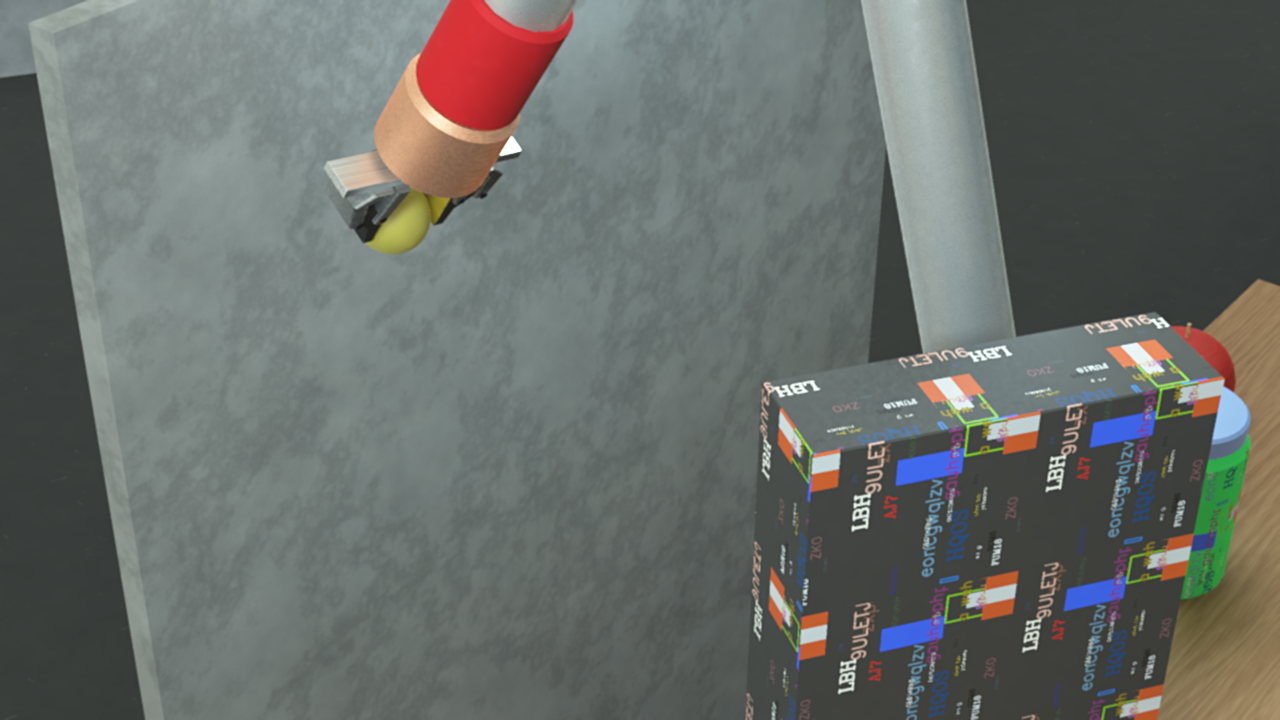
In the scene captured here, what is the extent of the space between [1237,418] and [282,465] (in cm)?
58.4

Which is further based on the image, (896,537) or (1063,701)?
(1063,701)

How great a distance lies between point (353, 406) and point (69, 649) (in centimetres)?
125.1

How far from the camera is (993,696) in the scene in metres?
0.96

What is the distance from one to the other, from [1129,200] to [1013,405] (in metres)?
2.60

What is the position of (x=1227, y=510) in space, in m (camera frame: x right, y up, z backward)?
(0.353, -0.090, -1.212)

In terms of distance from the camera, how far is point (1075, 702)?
38.56 inches

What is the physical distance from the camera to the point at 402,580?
141.4cm

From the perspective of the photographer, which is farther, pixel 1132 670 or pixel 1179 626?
pixel 1179 626

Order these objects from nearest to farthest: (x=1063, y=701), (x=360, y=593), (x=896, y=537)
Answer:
(x=896, y=537), (x=1063, y=701), (x=360, y=593)

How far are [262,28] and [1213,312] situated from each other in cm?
223.7

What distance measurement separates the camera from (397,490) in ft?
4.50

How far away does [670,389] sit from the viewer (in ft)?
5.30

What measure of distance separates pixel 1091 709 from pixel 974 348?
0.664 ft

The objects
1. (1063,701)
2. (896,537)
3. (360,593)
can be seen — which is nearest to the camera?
(896,537)

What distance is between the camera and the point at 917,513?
0.88 meters

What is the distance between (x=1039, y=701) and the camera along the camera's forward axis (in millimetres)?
971

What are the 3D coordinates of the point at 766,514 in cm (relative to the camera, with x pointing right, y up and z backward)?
(5.7, -7.0, -91.3)

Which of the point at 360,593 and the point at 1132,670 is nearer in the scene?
the point at 1132,670

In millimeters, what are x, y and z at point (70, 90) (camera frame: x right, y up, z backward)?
(-291, 138, -1031)

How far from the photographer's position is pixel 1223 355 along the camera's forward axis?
4.496ft

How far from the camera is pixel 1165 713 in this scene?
116.1 cm

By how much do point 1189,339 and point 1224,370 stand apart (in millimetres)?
31
